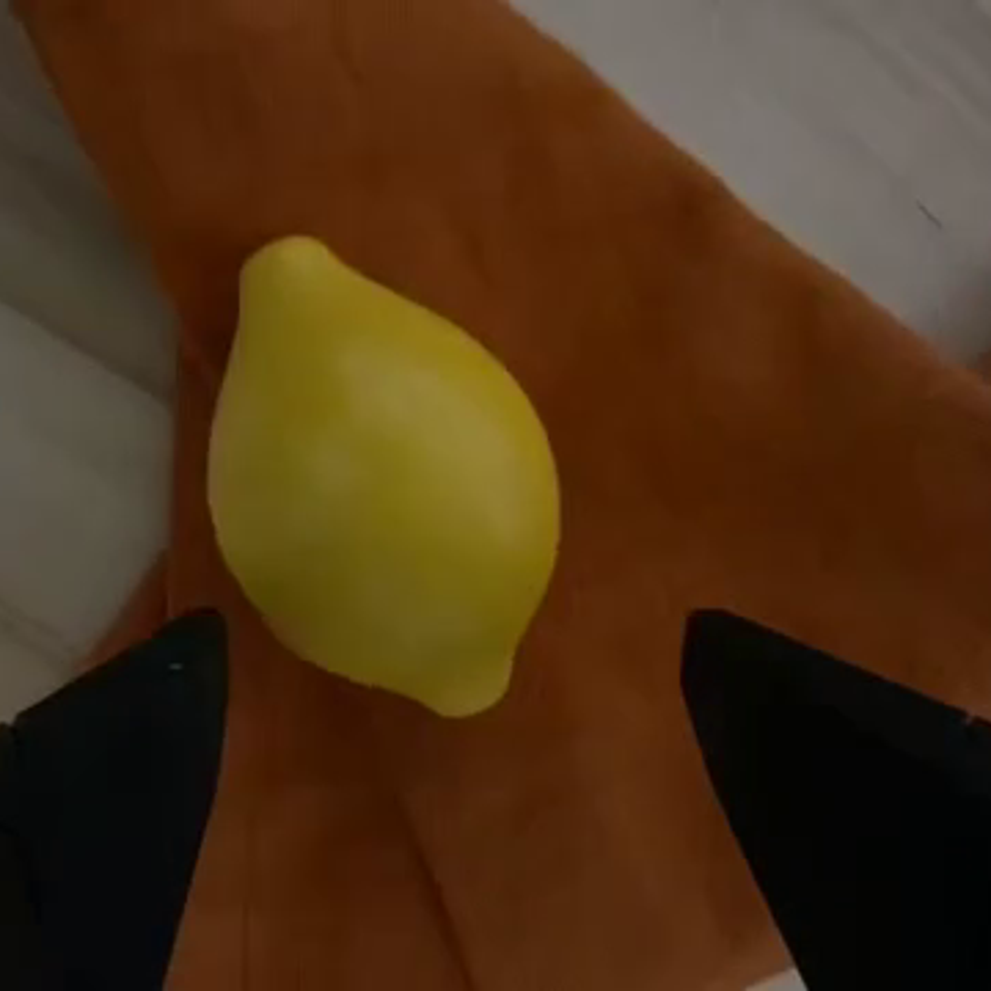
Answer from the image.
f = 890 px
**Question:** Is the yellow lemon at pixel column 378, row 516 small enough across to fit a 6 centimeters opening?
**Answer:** yes

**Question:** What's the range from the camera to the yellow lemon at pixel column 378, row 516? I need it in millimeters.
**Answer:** 101

